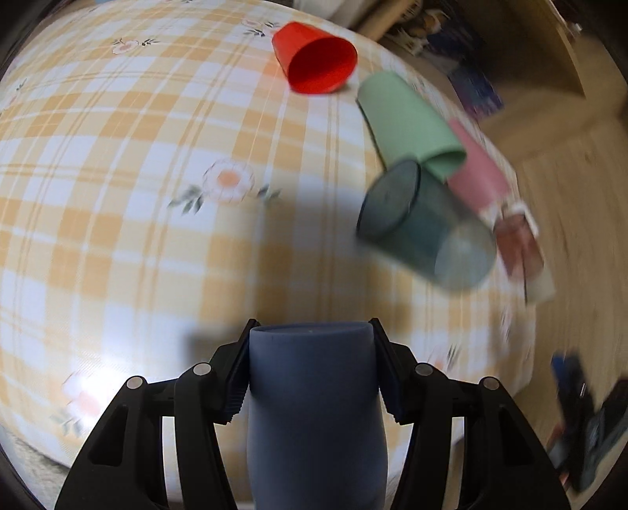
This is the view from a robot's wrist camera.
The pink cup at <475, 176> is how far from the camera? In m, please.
0.201
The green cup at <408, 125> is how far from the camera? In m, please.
0.155
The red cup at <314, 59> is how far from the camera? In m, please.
0.162
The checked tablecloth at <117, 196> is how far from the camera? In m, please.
0.104
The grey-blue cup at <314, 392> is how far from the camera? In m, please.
0.070
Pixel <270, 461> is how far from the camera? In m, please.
0.062
